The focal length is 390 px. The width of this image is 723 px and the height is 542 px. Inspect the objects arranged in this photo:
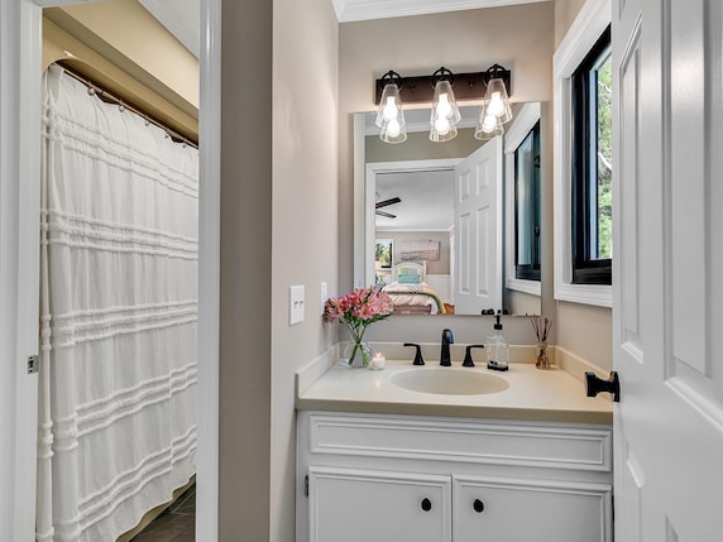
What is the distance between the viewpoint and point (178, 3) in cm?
179

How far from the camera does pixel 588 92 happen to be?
1.58 metres

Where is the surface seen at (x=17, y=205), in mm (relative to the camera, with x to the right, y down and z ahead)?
(-1072, -204, 1221)

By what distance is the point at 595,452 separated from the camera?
117cm

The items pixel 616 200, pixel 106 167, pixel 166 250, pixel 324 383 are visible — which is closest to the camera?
pixel 616 200

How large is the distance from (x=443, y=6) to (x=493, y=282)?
1318 millimetres

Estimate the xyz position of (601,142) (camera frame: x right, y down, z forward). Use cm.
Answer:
(91, -49, 150)

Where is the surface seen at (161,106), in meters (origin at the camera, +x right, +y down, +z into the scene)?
(-1.07, -0.88, 2.10)

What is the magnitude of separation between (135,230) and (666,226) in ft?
6.82

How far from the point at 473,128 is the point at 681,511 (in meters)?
1.73

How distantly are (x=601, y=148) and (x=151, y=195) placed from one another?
2081 mm

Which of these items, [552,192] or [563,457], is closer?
[563,457]

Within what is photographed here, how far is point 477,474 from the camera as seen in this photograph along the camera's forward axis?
122cm

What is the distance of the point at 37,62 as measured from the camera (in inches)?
50.1

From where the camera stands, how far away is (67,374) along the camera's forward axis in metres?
1.57

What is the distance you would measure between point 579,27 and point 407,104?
752 mm

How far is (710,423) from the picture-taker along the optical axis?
17.2 inches

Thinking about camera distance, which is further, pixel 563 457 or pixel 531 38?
pixel 531 38

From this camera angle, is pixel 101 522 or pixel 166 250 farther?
pixel 166 250

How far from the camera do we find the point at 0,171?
1194mm

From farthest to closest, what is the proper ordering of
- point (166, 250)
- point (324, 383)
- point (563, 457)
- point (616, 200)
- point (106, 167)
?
1. point (166, 250)
2. point (106, 167)
3. point (324, 383)
4. point (563, 457)
5. point (616, 200)

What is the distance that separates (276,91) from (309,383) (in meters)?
0.95

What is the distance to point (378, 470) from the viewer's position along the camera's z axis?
126 centimetres
